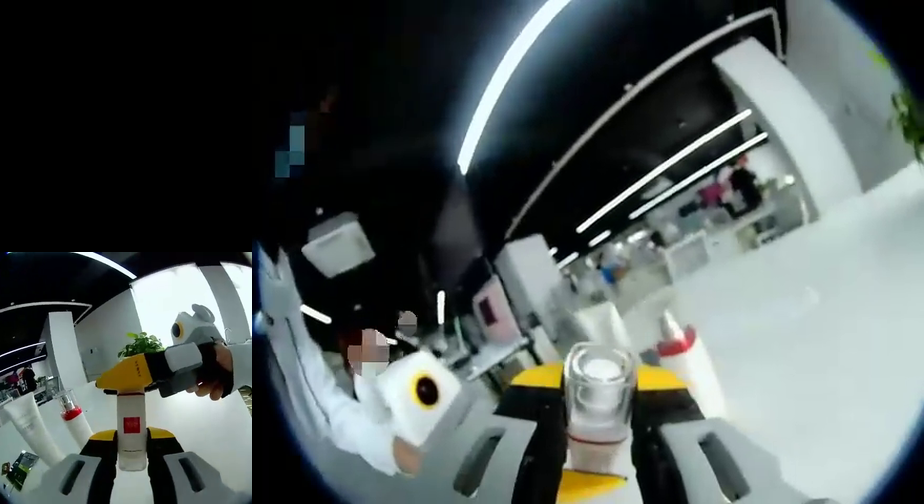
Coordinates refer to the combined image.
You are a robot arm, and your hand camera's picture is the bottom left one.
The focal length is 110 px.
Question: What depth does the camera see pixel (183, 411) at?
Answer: About 28.6 cm

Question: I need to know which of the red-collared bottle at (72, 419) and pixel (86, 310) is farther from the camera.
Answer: Pixel (86, 310)

